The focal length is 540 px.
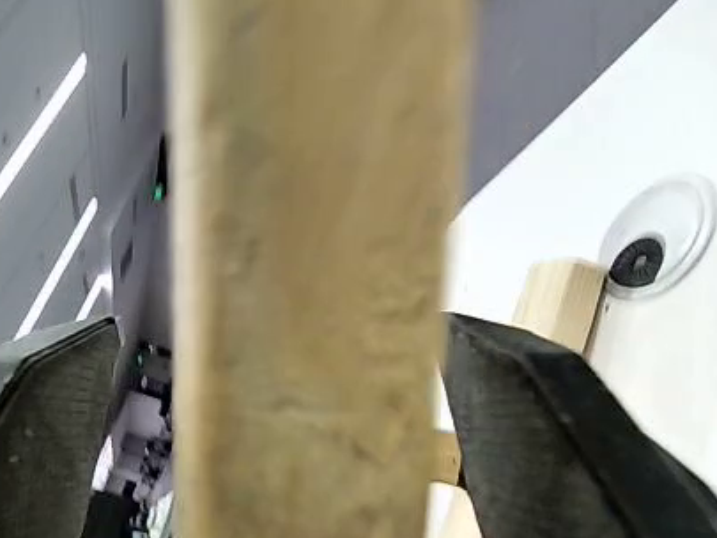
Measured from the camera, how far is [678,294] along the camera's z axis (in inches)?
9.49

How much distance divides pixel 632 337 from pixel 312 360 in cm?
22.9

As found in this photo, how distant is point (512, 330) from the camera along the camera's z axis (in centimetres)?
8.9

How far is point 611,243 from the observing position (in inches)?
11.45

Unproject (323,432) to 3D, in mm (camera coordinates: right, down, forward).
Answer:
(-4, 19, 62)

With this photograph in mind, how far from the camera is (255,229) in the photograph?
0.062 metres

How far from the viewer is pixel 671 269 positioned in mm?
249

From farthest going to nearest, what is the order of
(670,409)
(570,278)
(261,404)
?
(570,278) > (670,409) > (261,404)

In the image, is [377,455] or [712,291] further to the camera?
[712,291]

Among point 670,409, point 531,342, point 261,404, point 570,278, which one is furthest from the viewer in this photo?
point 570,278

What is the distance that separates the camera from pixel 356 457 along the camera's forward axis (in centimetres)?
6.3

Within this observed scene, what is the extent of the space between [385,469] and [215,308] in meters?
0.028

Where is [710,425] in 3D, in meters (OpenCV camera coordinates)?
(0.121, 0.055, 0.204)

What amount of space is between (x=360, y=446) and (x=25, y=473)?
0.137ft

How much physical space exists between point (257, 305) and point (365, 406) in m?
0.017

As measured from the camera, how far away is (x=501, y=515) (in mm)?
75

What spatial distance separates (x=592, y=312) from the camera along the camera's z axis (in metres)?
0.277

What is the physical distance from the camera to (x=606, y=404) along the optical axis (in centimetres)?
6.6

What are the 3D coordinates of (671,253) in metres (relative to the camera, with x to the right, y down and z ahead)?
(0.131, -0.006, 0.252)

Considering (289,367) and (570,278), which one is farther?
(570,278)

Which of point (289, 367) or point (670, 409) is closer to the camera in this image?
point (289, 367)

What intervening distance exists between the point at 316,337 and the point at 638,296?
0.236 metres
